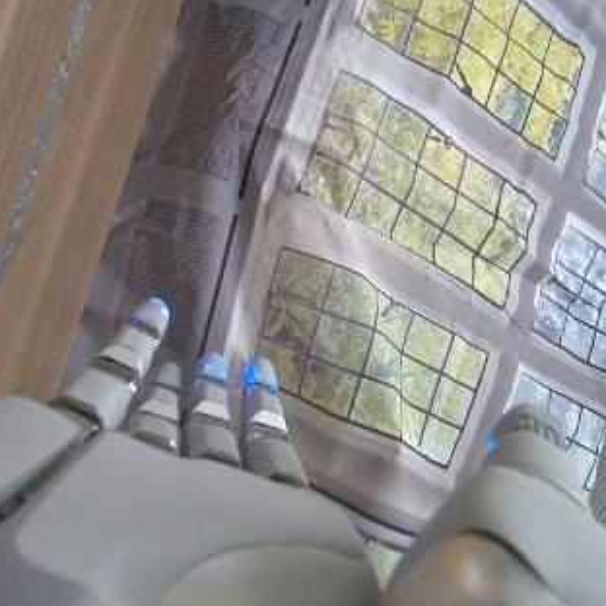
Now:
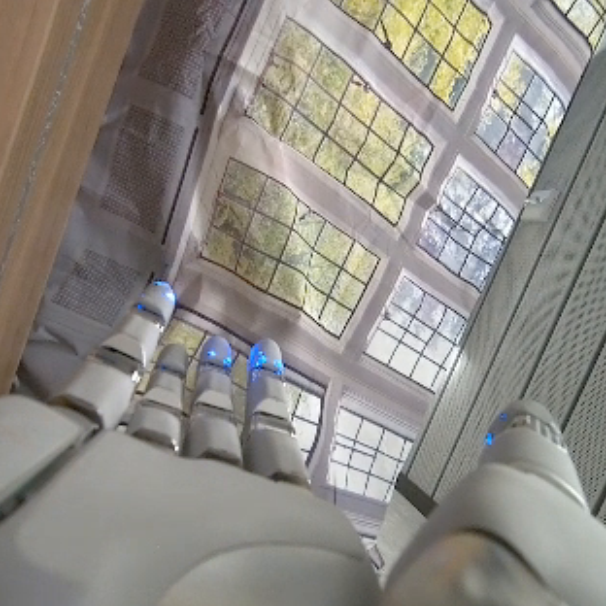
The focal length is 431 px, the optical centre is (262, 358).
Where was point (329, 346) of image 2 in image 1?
[436, 482]
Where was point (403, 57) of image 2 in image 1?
[487, 103]
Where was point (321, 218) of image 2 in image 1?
[408, 311]
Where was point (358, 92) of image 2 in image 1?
[438, 149]
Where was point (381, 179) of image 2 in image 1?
[477, 252]
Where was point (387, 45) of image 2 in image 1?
[467, 91]
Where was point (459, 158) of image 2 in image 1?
[570, 215]
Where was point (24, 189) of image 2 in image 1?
out of view
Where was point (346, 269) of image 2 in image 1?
[447, 373]
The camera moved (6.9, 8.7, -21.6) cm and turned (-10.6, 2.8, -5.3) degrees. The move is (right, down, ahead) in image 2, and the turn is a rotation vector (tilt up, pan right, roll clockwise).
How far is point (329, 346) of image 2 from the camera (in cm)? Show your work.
Same point in image 1: (436, 482)
Lens distortion: small, but non-square pixels can throw off triangulation
Depth ≈ 85.2 cm
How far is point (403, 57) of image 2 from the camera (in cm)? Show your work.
Same point in image 1: (487, 103)
Lens distortion: small, but non-square pixels can throw off triangulation
Depth ≈ 76.2 cm
